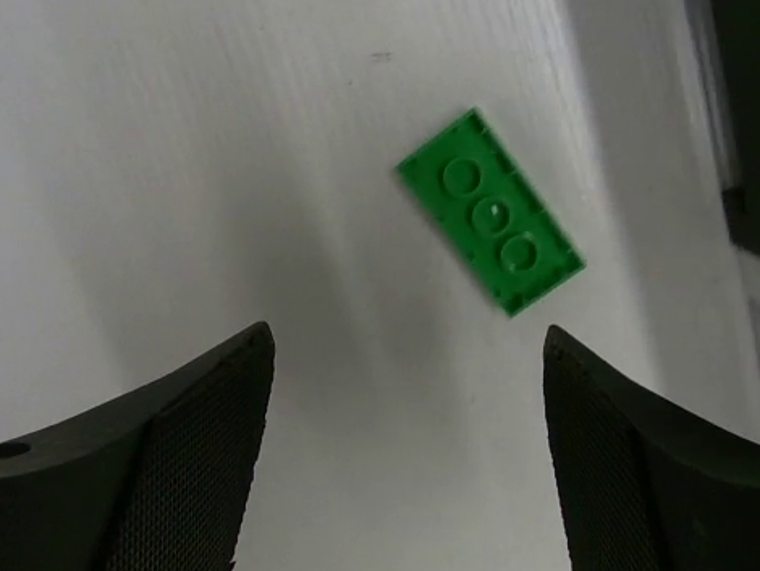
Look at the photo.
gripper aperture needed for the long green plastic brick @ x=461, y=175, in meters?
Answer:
0.031 m.
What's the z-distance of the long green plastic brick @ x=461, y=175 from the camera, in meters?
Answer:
0.206 m.
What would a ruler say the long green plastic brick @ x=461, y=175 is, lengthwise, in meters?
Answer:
0.063 m.
